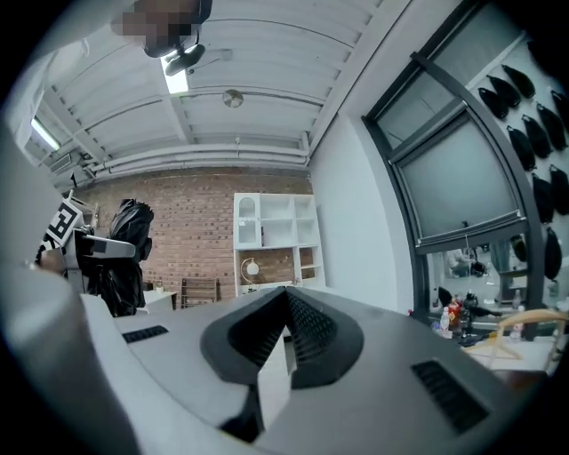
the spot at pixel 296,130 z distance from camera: 1.84 m
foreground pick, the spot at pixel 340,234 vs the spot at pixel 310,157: The spot at pixel 340,234
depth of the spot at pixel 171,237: 1.51 m
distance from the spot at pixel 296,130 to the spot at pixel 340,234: 1.69 m
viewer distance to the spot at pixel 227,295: 1.50 m
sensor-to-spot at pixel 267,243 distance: 1.74 m
